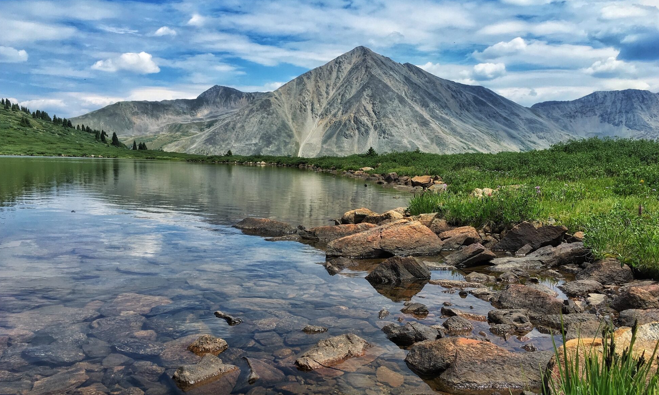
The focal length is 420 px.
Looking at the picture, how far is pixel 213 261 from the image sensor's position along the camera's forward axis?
1540 cm

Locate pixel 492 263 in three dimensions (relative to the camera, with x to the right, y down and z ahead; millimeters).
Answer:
(6106, 2479, 15919)

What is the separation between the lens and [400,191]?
1949 inches

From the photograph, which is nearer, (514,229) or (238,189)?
(514,229)

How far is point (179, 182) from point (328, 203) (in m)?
25.1

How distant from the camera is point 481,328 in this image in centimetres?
971

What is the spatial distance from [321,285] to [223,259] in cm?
470

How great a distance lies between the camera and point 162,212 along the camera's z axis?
27.1m

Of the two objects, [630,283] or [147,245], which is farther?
[147,245]

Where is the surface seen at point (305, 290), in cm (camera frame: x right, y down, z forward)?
(-71, 275, 1253)

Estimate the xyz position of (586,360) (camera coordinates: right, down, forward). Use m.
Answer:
(2.50, 1.59, 4.14)

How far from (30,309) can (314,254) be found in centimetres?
996

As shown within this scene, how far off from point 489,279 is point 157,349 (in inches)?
409

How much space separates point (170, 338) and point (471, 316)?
6.98 meters

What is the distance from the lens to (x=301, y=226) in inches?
882

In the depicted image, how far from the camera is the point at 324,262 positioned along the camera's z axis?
16.0 meters

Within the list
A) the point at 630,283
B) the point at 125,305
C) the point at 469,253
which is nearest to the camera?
the point at 125,305

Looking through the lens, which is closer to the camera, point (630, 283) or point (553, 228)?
point (630, 283)

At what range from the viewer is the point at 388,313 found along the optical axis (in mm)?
10754

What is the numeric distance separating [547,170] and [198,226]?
1244 inches

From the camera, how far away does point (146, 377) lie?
7395 mm

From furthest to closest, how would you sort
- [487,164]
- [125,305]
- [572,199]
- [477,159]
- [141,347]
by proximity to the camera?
[477,159] → [487,164] → [572,199] → [125,305] → [141,347]

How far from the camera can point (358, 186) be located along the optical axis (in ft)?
182
